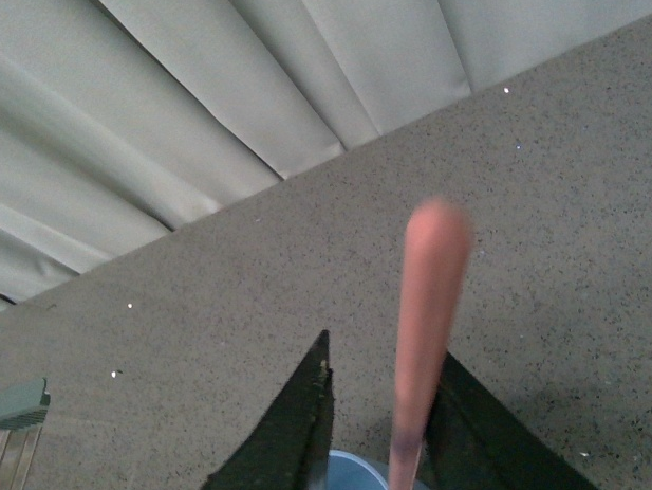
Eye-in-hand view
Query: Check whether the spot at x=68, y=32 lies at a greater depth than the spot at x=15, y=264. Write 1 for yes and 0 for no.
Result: 0
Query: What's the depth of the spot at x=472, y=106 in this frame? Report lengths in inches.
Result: 15.4
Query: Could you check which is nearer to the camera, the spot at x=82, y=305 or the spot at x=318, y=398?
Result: spot at x=318, y=398
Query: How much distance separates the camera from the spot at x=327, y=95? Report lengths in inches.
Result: 16.2
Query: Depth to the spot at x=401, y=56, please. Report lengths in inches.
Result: 14.2
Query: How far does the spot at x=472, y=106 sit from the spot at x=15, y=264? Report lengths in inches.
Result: 25.4
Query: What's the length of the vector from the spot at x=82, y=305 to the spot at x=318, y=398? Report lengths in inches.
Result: 24.2
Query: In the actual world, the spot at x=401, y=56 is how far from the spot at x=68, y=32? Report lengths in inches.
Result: 10.5
